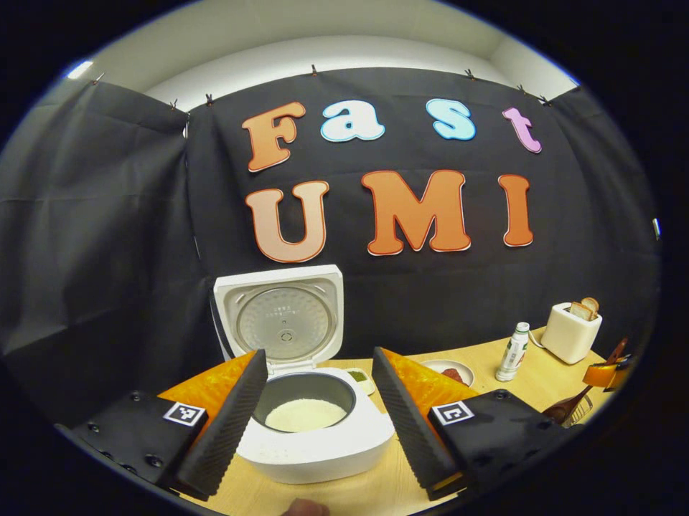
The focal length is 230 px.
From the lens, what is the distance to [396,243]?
2.406ft

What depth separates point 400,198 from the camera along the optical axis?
0.712m

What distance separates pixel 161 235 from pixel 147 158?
1.259 ft

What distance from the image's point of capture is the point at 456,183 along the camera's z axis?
2.186 feet

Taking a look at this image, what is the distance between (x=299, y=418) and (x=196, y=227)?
94.8 centimetres

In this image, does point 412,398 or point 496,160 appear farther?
point 496,160

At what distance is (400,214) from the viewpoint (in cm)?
71.8

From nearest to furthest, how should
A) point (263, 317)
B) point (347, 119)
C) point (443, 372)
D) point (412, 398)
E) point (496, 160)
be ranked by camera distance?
point (412, 398) < point (263, 317) < point (443, 372) < point (496, 160) < point (347, 119)

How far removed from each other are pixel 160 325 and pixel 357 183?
2.993ft

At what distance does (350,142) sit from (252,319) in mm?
728

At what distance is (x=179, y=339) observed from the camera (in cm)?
66.8

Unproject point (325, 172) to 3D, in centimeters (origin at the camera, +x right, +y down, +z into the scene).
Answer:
(-6.1, -34.7, 76.3)

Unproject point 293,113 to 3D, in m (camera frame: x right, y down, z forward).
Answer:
(-0.187, -0.687, 0.762)

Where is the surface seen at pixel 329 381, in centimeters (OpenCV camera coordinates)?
(-2.5, 30.2, 42.7)

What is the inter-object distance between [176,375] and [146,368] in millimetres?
155

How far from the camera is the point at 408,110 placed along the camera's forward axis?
67.9cm

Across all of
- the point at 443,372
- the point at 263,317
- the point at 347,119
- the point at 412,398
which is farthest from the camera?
the point at 347,119

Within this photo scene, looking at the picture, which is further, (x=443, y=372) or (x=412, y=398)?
(x=443, y=372)

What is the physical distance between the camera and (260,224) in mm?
851

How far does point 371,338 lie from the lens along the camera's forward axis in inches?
30.81

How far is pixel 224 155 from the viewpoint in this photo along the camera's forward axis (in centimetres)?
85.1

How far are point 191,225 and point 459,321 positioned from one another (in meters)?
1.190

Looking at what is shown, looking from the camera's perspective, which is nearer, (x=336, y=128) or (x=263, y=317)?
(x=263, y=317)
